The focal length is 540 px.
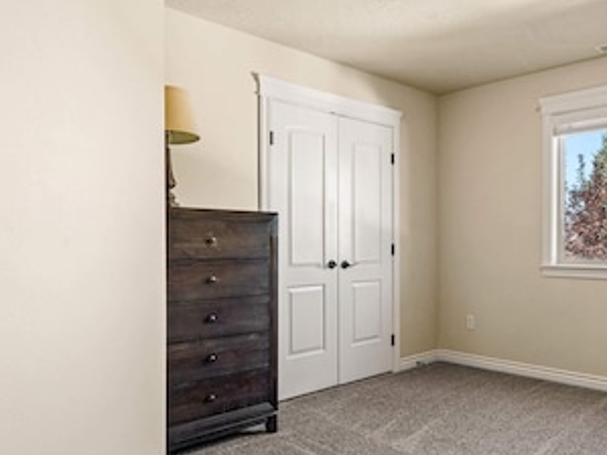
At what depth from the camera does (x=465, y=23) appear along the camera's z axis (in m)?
3.32

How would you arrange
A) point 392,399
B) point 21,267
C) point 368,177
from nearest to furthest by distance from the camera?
point 21,267 < point 392,399 < point 368,177

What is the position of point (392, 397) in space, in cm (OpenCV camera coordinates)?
(64, 119, 368)

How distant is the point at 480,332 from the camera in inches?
176

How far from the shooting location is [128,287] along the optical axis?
1882 mm

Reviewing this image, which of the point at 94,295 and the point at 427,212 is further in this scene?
the point at 427,212

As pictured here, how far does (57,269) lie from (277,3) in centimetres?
225

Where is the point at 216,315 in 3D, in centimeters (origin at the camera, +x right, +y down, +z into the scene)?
(-44, 48, 294)

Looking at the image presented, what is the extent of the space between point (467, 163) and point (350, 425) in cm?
257

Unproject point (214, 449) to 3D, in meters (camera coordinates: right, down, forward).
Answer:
(-0.45, 1.18, 2.88)

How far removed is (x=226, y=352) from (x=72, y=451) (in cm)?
149

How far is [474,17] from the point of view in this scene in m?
3.22

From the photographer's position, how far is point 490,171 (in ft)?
14.6

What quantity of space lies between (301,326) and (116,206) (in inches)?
90.1

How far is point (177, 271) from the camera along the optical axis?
280 centimetres

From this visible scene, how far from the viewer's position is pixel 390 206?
4.49 m

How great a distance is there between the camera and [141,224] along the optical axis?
6.52 ft

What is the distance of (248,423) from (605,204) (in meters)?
2.92

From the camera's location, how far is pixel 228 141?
3600mm

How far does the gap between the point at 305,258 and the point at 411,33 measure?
66.1 inches

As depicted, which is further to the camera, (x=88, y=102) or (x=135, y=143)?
(x=135, y=143)

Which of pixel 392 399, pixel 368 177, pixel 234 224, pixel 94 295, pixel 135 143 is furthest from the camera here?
pixel 368 177
